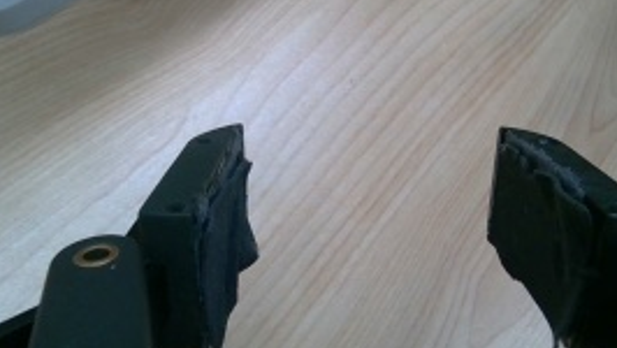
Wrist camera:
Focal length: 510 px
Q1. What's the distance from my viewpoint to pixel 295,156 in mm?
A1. About 186 mm

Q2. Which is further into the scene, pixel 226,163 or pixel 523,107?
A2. Pixel 523,107

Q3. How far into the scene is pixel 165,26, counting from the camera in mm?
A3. About 190 mm

